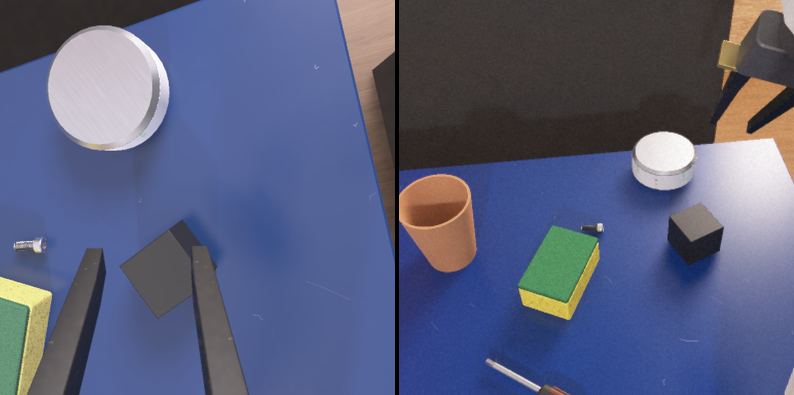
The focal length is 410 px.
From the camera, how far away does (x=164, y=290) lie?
27.7 cm

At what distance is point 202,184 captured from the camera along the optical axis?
1.019 feet

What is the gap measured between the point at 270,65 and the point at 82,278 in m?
0.215

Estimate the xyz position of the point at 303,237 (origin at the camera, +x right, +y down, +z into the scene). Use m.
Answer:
(0.076, 0.029, 0.302)

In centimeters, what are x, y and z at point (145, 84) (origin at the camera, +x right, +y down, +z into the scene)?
(-3.5, -7.6, 27.5)

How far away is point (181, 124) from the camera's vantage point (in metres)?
0.309

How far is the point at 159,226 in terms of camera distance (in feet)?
1.050

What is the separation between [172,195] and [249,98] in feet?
0.299

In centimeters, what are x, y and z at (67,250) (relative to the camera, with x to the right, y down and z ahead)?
(-10.8, 4.4, 33.7)

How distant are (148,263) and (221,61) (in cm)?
15.3

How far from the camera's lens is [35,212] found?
33.8 cm

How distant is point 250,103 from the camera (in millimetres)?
298

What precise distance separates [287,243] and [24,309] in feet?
0.664

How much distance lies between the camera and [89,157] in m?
0.324

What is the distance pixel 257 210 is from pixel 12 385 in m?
0.232

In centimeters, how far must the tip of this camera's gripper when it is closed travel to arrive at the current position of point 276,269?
17.1

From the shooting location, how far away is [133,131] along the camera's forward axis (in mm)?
280

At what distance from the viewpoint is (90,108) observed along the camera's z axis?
0.929 ft

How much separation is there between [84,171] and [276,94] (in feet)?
0.519
